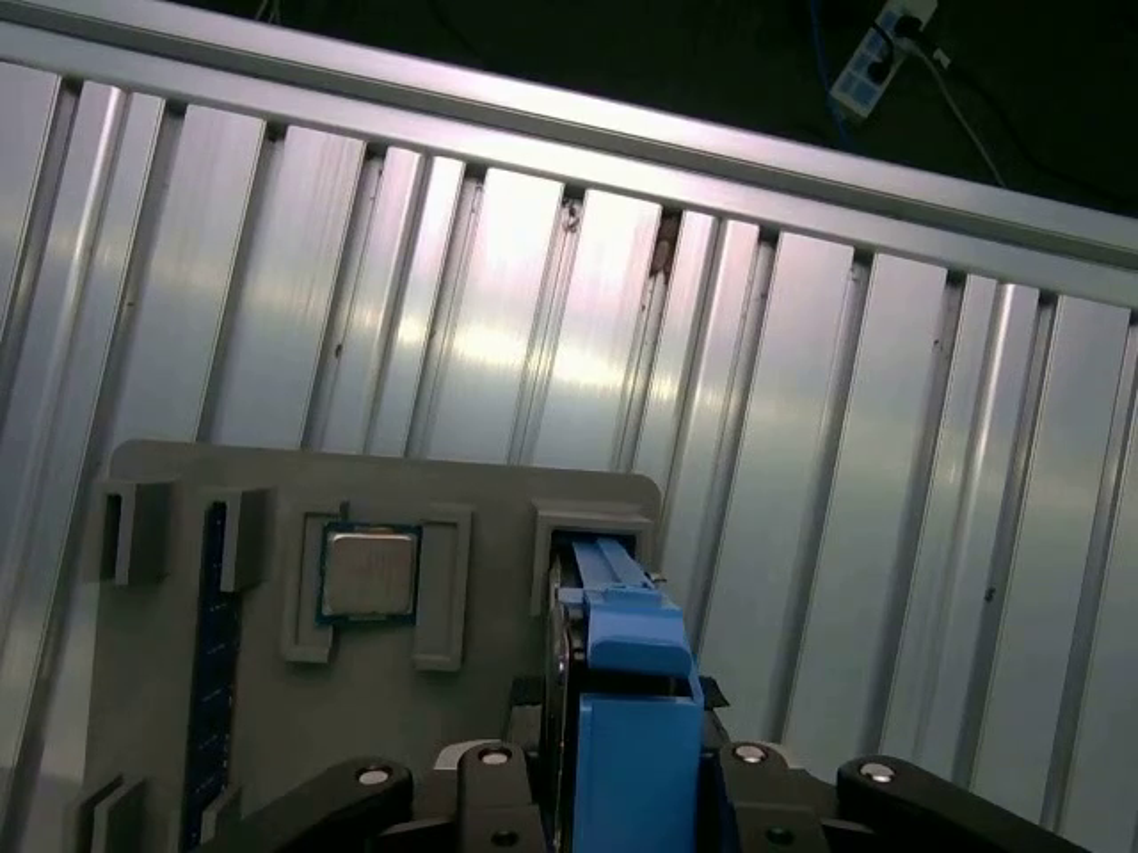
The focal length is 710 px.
What would you say the width of the small square silver chip @ column 368, row 560 is? Reply in plain English.
Best guess: 3.1 cm.
How far off is the small square silver chip @ column 368, row 560 from whoever took this picture? Reply in plain English.
Close to 25.6 cm.
